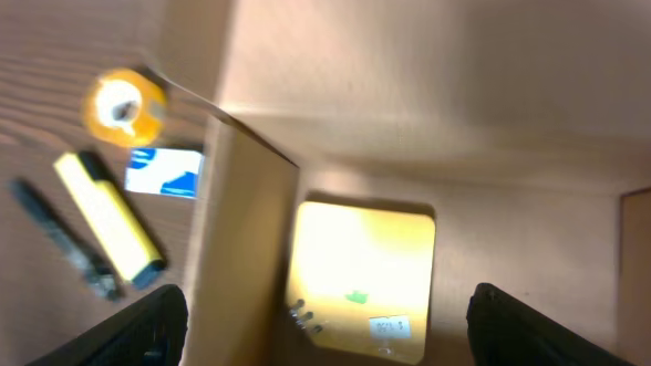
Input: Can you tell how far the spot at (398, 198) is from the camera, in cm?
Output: 22 cm
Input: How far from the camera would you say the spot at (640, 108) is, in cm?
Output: 11 cm
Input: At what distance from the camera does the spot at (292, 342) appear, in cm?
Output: 22 cm
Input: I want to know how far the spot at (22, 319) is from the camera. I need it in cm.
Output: 26 cm
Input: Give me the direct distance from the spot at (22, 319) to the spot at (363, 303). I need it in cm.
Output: 26 cm
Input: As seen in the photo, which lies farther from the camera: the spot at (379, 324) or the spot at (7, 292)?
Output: the spot at (7, 292)
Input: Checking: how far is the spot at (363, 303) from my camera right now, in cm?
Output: 20 cm
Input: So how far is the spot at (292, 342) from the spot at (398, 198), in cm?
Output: 11 cm
